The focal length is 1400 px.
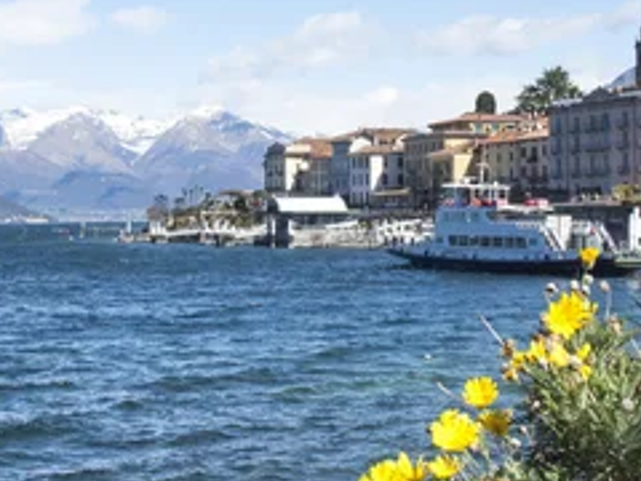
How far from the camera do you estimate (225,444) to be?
20.9 m

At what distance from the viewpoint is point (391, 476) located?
12.8 ft

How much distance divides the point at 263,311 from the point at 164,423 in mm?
27963

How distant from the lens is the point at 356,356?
33842 mm

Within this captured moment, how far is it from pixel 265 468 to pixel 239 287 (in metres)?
51.6

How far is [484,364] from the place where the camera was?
96.0ft

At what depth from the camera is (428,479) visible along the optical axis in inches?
180

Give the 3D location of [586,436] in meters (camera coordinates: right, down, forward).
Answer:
(0.71, 0.52, 3.77)

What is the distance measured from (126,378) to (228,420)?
7.81m

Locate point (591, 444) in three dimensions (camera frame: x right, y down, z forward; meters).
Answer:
(0.72, 0.54, 3.77)

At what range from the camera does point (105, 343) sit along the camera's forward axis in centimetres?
3991

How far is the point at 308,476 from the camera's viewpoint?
58.8ft

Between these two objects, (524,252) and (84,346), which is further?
(524,252)

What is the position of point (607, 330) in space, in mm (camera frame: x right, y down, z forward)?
(848, 263, 4167)

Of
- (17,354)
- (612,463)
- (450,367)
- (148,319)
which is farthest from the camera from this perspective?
(148,319)

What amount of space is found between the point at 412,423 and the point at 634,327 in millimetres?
17790

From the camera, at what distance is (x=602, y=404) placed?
3.76 m

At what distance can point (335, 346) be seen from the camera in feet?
121

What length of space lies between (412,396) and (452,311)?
974 inches

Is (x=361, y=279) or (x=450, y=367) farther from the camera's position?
(x=361, y=279)

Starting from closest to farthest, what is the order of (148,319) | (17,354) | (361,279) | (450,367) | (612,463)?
(612,463)
(450,367)
(17,354)
(148,319)
(361,279)

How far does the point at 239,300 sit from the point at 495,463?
54.2 m

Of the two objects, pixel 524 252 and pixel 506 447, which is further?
pixel 524 252
